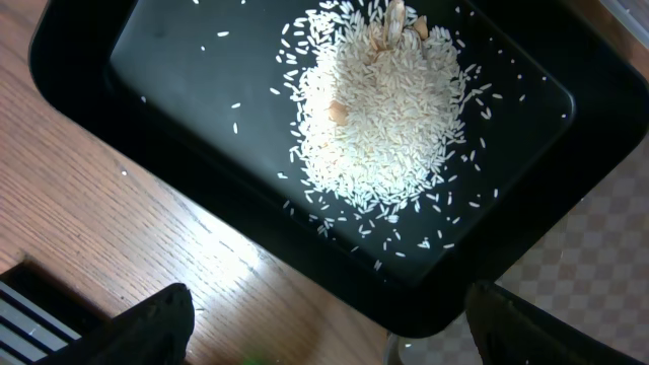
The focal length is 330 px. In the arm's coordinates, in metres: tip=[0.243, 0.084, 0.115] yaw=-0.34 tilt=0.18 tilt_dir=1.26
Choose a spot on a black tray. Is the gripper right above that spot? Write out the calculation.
Black tray: pixel (173, 91)
Spot straight below the gripper: (327, 184)
Gap right in the image ≈ -0.094 m
Gap up in the image ≈ 0.057 m
Image right, in the arm's axes = (cos(yaw), sin(yaw)) = (cos(-0.34), sin(-0.34)) = (0.943, -0.333)
Image up, in the arm's axes = (-sin(yaw), cos(yaw)) = (0.333, 0.943)
Move = gap right × image right + gap up × image up = -0.094 × (0.943, -0.333) + 0.057 × (0.333, 0.943) = (-0.070, 0.085) m
Goal = tip + move = (0.243, 0.084) + (-0.070, 0.085) = (0.173, 0.169) m
Length of the move = √((-0.070)² + 0.085²) = 0.110 m
Lined up (within 0.02 m)? 0.110 ≥ 0.02, so no
